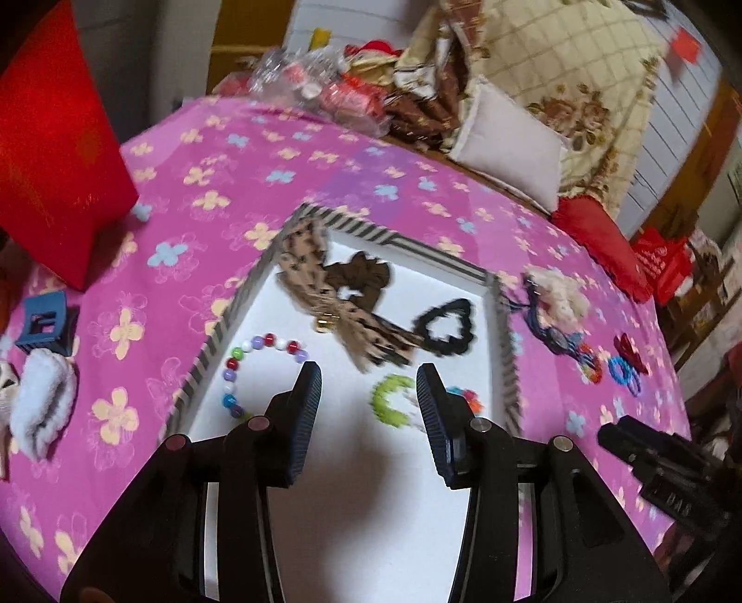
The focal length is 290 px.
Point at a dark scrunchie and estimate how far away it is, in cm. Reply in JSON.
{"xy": [459, 344], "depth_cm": 24.8}
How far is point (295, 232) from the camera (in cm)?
22.2
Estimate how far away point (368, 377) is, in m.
0.21
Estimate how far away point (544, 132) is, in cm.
72.6
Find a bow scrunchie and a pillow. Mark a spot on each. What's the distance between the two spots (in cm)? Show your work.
Bow scrunchie: pixel (369, 337), depth ≈ 21.5 cm
Pillow: pixel (506, 145), depth ≈ 70.4 cm
Difference across the image ≈ 66.5 cm
Depth difference = 70.4 − 21.5 = 48.9 cm
Total distance = √(difference across the image² + depth difference²) = √(66.5² + 48.9²) = 82.5 cm
